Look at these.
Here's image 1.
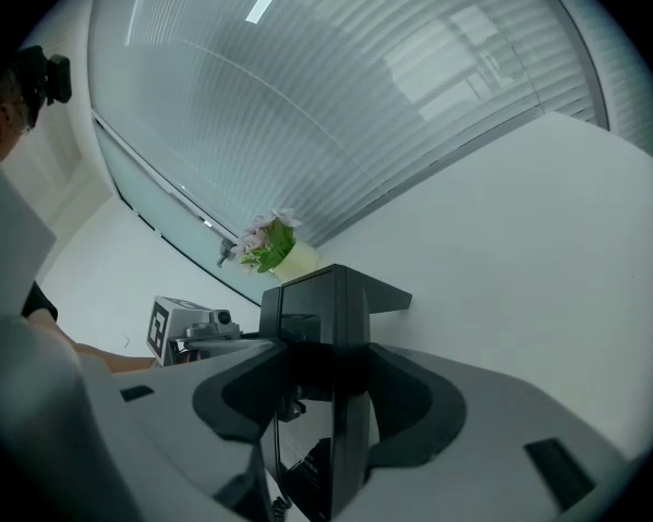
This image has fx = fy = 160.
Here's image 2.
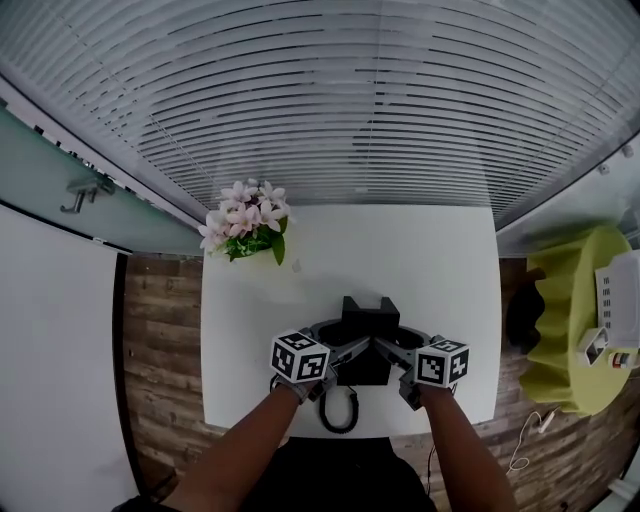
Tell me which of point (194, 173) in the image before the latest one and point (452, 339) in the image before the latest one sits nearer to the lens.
Point (452, 339) in the image before the latest one.
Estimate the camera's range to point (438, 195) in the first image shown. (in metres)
0.234 m.
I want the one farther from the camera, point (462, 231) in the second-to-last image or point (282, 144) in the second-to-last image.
Point (282, 144) in the second-to-last image.
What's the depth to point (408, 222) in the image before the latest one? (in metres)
0.263 m.
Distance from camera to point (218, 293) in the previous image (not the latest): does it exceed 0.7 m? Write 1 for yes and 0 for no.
1
